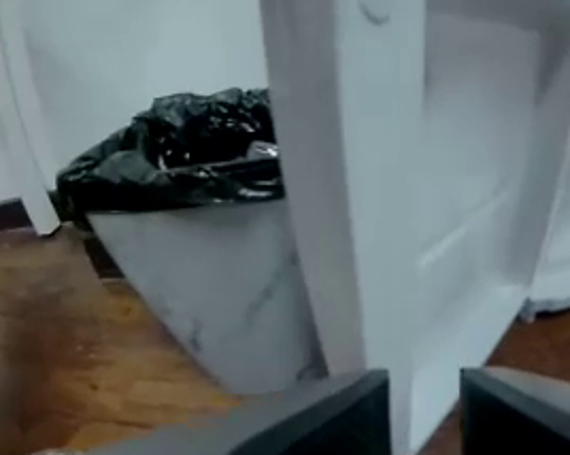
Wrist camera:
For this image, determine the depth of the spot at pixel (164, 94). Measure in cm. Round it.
Looks like 44 centimeters.
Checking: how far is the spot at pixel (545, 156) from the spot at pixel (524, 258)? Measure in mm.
Approximately 127 millimeters.
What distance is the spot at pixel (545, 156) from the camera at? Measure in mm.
239 millimeters from the camera.
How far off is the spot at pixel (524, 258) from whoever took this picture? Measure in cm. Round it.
Estimated at 30 centimeters.
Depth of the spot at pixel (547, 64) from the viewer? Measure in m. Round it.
It's about 0.20 meters away.
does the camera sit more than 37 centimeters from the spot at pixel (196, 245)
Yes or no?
No.
